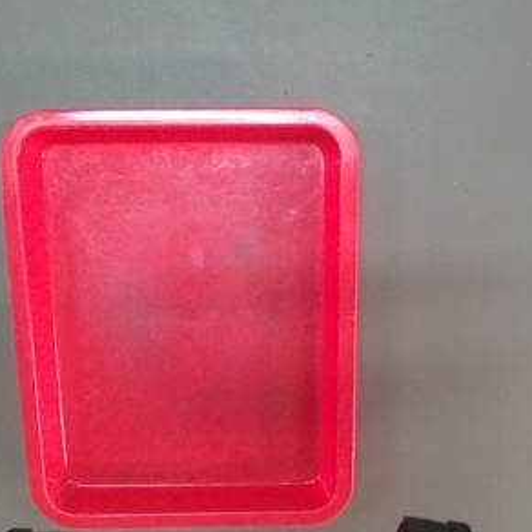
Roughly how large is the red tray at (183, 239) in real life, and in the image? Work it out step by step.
Real span ≈ 32.8 cm
Edge pixels: (180, 112), (180, 525)
Span in pixels = 525 - 112 = 413 px
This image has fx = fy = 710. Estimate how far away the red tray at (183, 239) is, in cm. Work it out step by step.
Depth = focal length × real span / span in pixels = 710 × 32.8 / 413 = 56.4 cm
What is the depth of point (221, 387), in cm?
58.3
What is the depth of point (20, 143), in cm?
51.1
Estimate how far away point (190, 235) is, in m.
0.557
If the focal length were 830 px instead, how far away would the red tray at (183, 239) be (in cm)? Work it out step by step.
Depth = focal length × real span / span in pixels = 830 × 32.8 / 413 = 65.9 cm
